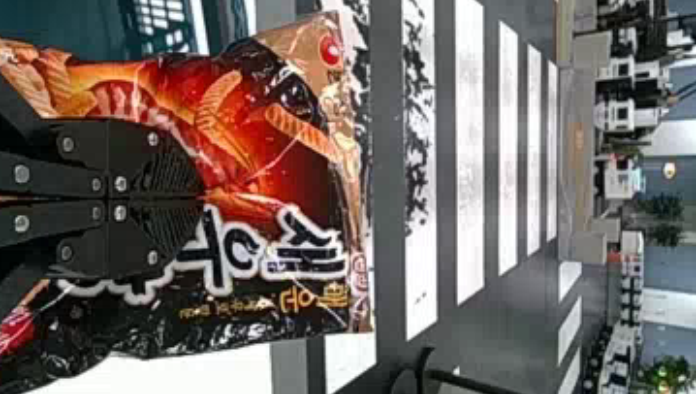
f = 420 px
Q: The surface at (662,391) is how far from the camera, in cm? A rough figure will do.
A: 819 centimeters
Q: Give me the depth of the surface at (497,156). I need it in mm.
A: 3662 millimeters
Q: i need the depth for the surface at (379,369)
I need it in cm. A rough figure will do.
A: 222 centimeters
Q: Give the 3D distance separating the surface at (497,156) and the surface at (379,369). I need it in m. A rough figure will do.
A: 2.22 meters
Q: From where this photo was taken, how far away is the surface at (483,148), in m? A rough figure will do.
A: 3.40 meters
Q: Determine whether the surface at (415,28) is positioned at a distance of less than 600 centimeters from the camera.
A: yes
